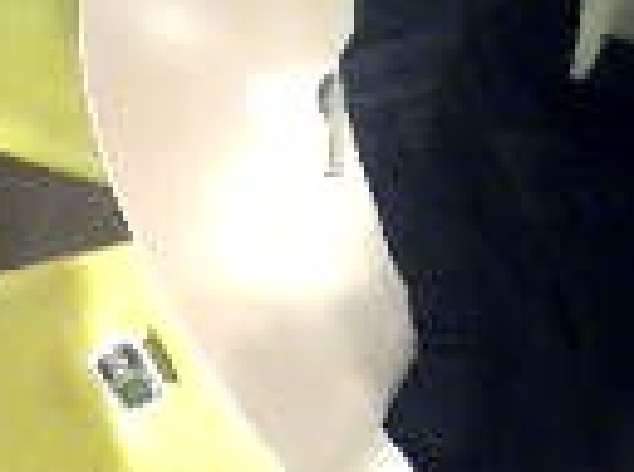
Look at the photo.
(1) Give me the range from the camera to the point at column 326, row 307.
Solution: The depth is 17.5 cm.
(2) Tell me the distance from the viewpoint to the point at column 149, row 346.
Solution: The depth is 57.1 cm.
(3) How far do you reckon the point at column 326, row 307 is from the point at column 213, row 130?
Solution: Close to 10.6 cm.
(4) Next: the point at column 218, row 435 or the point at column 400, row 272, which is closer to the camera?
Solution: The point at column 400, row 272 is in front.
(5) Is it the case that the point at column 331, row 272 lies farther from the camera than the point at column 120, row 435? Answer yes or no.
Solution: no
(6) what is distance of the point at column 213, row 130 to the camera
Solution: I'd say 19.2 cm.
